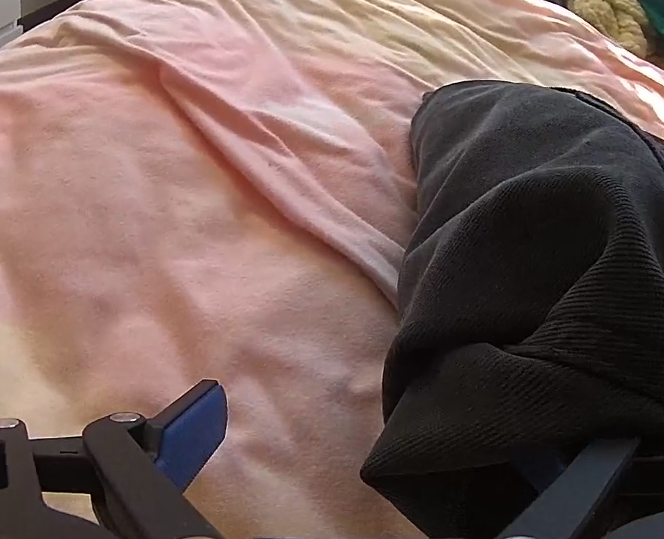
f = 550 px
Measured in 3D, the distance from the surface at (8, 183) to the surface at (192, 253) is 9.0 centimetres.
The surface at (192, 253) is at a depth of 21.0 centimetres.
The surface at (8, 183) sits 20.5 centimetres from the camera.
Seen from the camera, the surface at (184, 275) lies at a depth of 20.2 centimetres.
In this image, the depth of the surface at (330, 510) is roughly 15.6 centimetres.
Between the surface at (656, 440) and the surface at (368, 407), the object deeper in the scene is the surface at (368, 407).
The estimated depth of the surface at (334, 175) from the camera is 26.6 centimetres.
